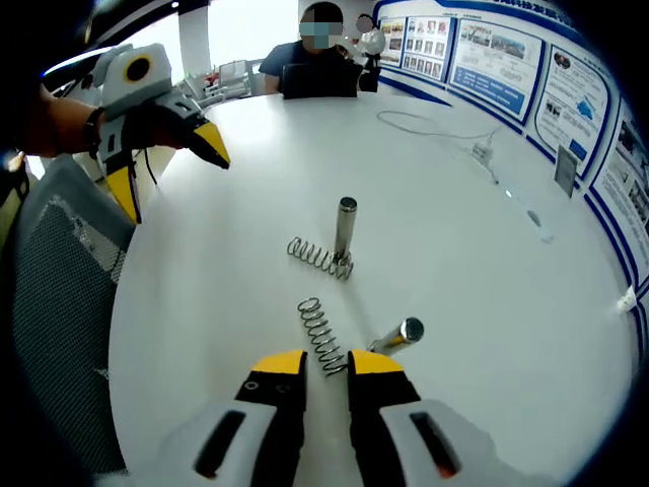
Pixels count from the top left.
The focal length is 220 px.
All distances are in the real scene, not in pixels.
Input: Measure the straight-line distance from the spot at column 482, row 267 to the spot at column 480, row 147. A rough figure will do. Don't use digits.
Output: twenty-nine centimetres
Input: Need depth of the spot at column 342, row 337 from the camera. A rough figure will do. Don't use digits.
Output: thirteen centimetres
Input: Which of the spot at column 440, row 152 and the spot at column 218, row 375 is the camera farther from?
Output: the spot at column 440, row 152
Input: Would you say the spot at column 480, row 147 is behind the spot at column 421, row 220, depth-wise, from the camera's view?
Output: yes
